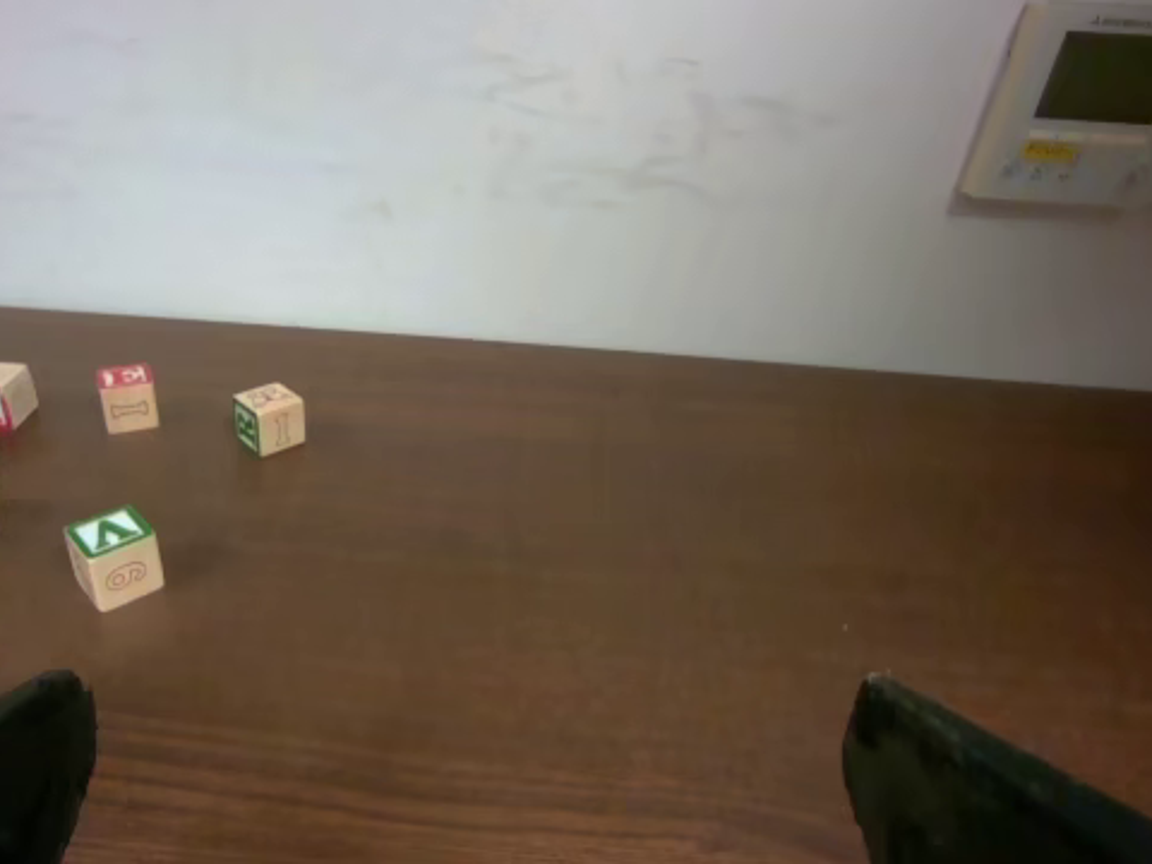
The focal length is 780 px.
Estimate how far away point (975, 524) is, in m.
0.44
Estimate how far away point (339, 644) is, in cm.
33.2
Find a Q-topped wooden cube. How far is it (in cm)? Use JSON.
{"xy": [267, 406], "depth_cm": 44.9}
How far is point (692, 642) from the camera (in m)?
0.35
